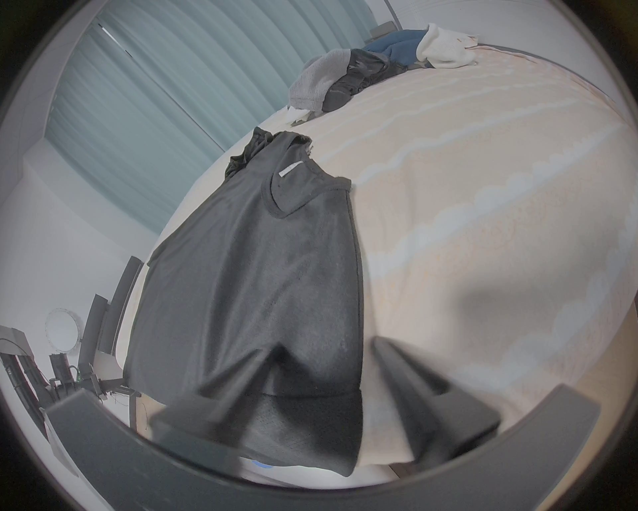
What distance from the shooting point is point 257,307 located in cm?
10.9

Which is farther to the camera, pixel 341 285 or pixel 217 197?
pixel 217 197

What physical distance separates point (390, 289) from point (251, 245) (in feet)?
0.414

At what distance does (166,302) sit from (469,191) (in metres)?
0.376

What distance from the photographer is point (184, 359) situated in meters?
0.124

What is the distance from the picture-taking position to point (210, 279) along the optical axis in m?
0.164

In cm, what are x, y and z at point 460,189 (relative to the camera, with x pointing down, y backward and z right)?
(-3.8, -7.9, 8.2)

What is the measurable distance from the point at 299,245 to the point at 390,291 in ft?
0.222

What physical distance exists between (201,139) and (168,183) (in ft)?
2.182

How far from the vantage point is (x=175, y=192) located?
1.499 m

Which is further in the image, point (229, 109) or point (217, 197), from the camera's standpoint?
point (229, 109)

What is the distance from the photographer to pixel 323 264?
10.0 centimetres

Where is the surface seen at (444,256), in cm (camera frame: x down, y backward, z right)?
(0.1, -6.8, 5.8)

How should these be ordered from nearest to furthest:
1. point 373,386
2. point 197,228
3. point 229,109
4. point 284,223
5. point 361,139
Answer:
point 373,386 → point 284,223 → point 361,139 → point 197,228 → point 229,109

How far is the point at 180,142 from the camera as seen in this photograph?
113.1cm

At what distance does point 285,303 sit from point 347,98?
400 mm

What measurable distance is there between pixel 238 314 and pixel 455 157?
19.1 cm

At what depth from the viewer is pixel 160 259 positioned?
37.8cm

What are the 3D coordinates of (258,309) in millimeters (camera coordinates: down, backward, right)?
(36, -108, -40)

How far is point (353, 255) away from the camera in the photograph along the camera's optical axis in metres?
0.093

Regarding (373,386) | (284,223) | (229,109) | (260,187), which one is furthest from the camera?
(229,109)

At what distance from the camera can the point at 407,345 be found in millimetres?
62

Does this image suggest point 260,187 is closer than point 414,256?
No
